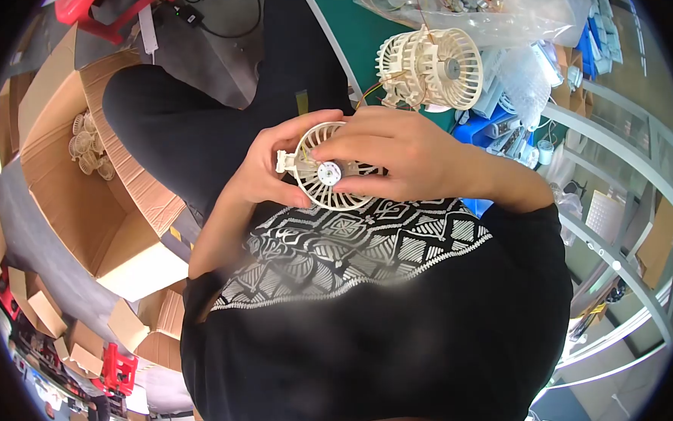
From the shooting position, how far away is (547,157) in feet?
1.47

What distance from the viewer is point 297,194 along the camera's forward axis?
0.685 feet

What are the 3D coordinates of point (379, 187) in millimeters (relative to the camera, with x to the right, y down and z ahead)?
(38, -21, 205)

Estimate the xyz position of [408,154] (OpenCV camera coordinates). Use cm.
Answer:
(5.3, -4.2, 16.3)

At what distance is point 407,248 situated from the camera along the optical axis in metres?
0.24

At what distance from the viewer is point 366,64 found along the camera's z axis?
0.23 metres

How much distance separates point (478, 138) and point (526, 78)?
0.495 feet

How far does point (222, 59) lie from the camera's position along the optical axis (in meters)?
0.64

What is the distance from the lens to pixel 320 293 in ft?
0.76

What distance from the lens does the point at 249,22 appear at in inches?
24.48

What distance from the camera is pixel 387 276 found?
0.722 ft

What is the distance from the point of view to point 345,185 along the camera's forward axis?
0.22 m

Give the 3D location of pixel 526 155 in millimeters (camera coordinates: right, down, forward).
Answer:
(394, -113, 354)
